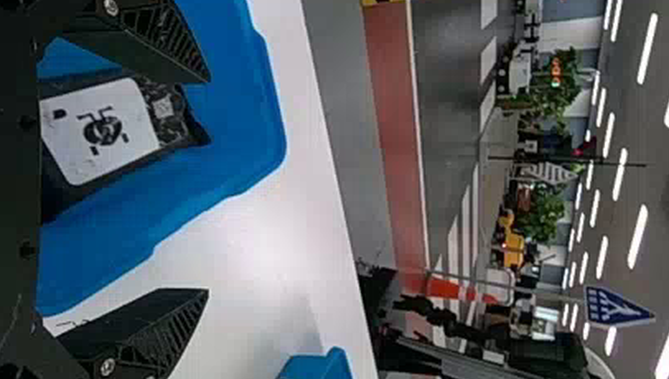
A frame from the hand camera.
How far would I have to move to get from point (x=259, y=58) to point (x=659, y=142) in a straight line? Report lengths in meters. 7.330 m
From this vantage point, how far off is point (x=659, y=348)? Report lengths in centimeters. 464.2 cm
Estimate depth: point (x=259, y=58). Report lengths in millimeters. 319 mm
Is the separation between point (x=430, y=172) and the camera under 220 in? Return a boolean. true
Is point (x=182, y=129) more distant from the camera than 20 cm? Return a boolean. true
